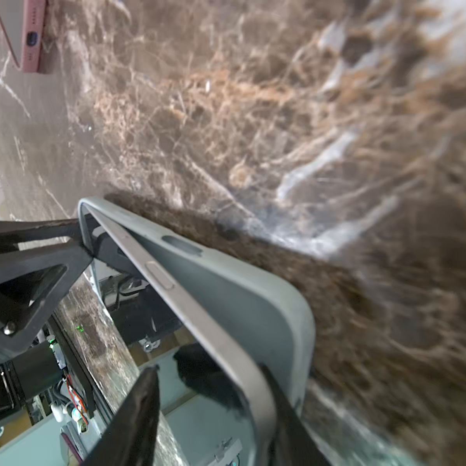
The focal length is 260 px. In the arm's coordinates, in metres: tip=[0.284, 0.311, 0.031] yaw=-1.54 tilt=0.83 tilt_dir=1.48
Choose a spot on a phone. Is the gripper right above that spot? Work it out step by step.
Phone: pixel (20, 42)
Spot straight below the gripper: (235, 351)
Gap right in the picture ≈ -0.175 m
Gap up in the picture ≈ 0.126 m
Picture right, in the arm's axes = (cos(yaw), sin(yaw)) = (cos(-1.54), sin(-1.54)) = (0.031, -1.000)
Picture up, in the arm's axes = (-sin(yaw), cos(yaw)) = (1.000, 0.031)
Move = gap right · picture right + gap up · picture up = -0.175 · (0.031, -1.000) + 0.126 · (1.000, 0.031) = (0.121, 0.179) m
New position = tip + move = (0.284, 0.311) + (0.121, 0.179) = (0.405, 0.490) m
Distance to move = √(0.121² + 0.179²) = 0.216 m
Lined up (within 0.02 m)? 0.216 ≥ 0.02, so no
